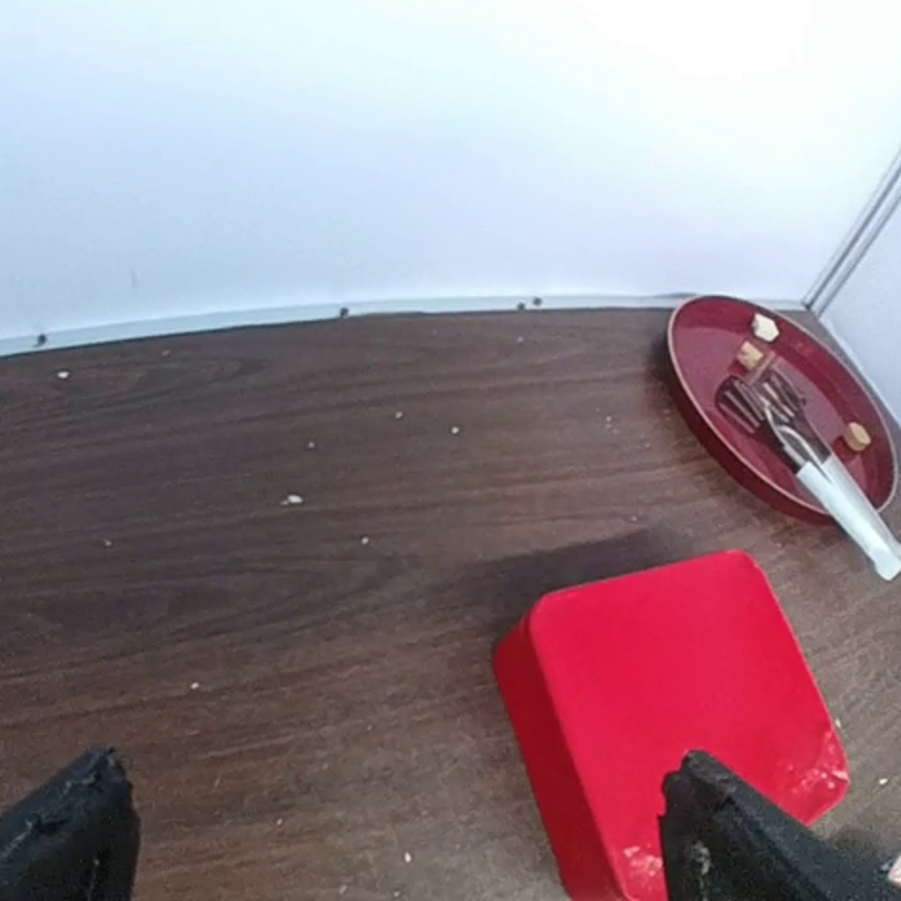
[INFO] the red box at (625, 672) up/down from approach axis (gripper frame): 14.9 cm down
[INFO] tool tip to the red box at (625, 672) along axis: 18.4 cm
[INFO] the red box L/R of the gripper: right
